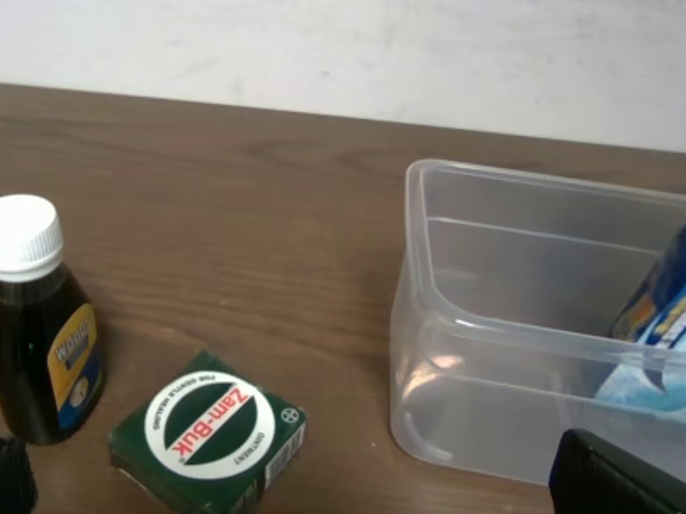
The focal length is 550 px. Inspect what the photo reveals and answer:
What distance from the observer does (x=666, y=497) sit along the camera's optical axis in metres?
0.073

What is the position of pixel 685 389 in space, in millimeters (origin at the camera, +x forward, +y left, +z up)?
(210, -122, -48)

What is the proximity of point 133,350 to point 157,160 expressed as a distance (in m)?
0.226

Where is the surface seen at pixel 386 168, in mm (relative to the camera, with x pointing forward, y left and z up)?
(514, -38, 80)

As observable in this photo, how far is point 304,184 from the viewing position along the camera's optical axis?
46.9 cm

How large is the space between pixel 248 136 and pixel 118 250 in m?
0.212

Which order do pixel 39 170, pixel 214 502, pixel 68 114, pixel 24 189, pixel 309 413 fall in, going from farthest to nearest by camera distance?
pixel 68 114
pixel 39 170
pixel 24 189
pixel 309 413
pixel 214 502

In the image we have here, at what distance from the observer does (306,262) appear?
0.381m

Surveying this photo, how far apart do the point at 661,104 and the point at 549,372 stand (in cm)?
50.7

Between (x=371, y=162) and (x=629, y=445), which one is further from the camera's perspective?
(x=371, y=162)

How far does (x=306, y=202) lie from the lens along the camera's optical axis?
444mm

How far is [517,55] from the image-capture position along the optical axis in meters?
0.564

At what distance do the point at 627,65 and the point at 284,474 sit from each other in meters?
0.531

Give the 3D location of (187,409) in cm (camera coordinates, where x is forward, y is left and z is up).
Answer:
(23.5, 6.9, -6.7)

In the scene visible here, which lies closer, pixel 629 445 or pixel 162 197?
pixel 629 445

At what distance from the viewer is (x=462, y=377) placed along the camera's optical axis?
0.217 metres

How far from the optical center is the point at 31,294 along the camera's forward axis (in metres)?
0.195

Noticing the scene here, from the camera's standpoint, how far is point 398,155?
1.776 ft

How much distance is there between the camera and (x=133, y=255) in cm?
35.7

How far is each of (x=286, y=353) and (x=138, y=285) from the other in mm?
105

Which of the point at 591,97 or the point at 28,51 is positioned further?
the point at 591,97

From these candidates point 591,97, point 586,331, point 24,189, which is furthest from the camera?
point 591,97

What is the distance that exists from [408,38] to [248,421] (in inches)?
17.02
